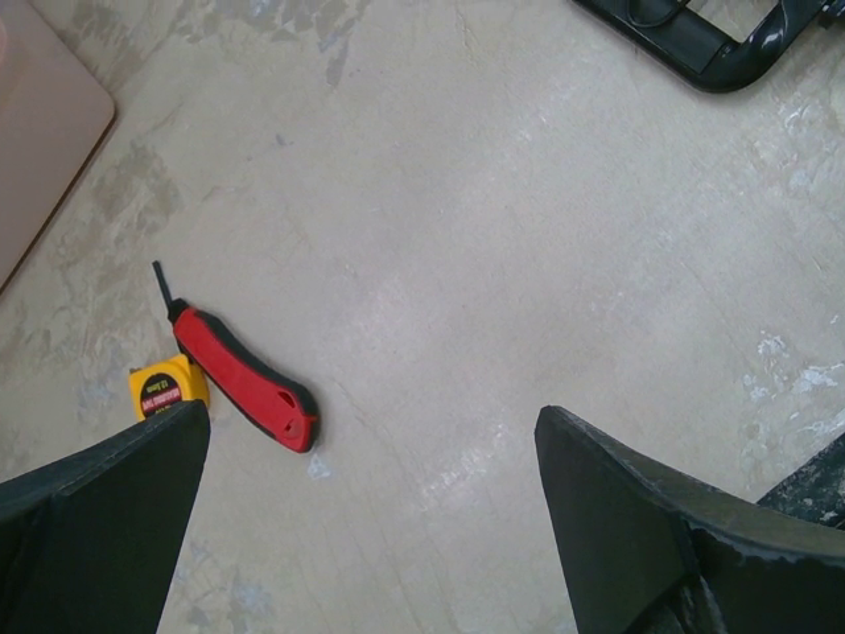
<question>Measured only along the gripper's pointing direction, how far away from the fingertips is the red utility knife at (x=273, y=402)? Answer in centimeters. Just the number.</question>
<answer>13.3</answer>
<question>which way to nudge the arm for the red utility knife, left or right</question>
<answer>left</answer>
